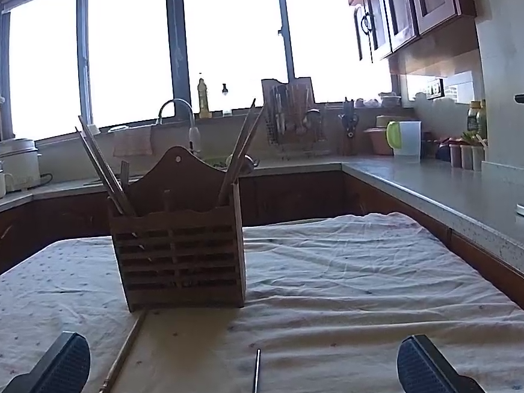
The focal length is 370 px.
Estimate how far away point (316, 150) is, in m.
1.815
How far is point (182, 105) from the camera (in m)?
2.022
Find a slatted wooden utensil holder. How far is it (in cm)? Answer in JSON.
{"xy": [181, 247], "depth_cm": 40.3}
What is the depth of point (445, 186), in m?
0.742
